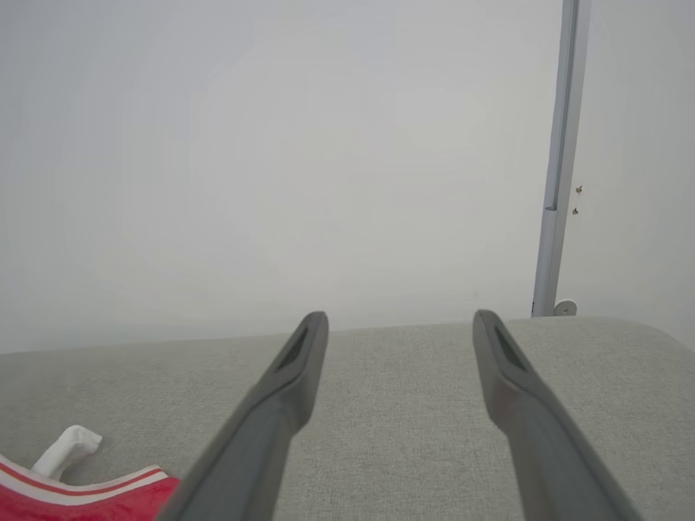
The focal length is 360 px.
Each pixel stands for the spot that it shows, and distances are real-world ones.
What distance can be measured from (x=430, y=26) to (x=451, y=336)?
413 millimetres

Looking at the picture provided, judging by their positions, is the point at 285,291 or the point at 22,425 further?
the point at 285,291

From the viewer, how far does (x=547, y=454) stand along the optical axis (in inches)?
2.42

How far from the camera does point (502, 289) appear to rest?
0.611 meters

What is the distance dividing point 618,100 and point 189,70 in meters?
0.652

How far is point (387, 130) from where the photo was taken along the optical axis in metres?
0.528

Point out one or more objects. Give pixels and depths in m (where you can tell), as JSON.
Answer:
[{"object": "pale wall", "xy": [218, 145], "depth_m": 0.555}, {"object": "grey post", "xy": [555, 158]}]

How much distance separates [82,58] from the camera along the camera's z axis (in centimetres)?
52.2

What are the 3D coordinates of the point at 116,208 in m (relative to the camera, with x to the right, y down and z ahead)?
(-0.357, -0.081, 0.603)

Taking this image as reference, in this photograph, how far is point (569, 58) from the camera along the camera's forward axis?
19.87 inches

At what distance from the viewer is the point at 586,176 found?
57.5 cm

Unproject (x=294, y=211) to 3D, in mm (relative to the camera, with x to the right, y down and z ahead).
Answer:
(-82, -77, 586)

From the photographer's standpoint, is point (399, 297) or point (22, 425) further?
point (399, 297)

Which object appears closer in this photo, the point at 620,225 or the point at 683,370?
the point at 683,370

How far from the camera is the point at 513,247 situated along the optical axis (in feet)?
1.906

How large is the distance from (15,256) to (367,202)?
59.5cm

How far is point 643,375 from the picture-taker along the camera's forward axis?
1.099ft

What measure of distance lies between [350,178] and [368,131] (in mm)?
75
